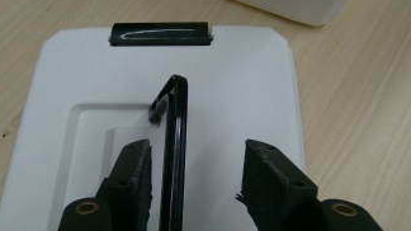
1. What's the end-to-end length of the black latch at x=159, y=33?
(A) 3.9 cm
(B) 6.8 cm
(B)
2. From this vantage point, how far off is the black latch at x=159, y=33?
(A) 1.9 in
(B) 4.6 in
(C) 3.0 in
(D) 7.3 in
(D)
